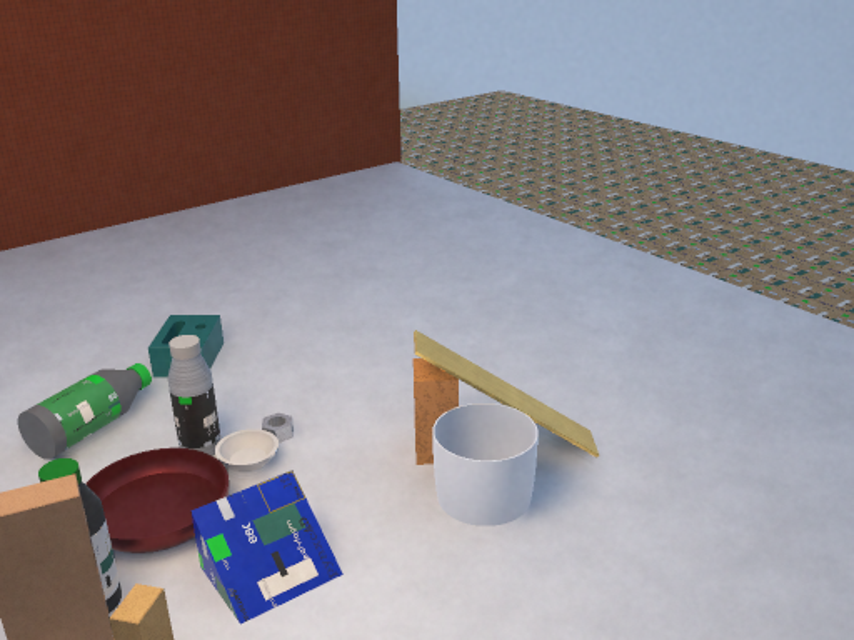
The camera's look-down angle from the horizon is 26°.
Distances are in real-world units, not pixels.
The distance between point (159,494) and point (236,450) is 9.8cm.
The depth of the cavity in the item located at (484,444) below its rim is 6.9cm.
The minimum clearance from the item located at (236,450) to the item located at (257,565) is 9.2cm.
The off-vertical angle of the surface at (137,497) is 90°.
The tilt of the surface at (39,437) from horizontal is 90°.
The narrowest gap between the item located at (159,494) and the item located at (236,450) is 1.1cm.
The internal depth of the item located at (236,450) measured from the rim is 1.5cm.
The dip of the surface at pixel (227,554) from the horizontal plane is 37°.
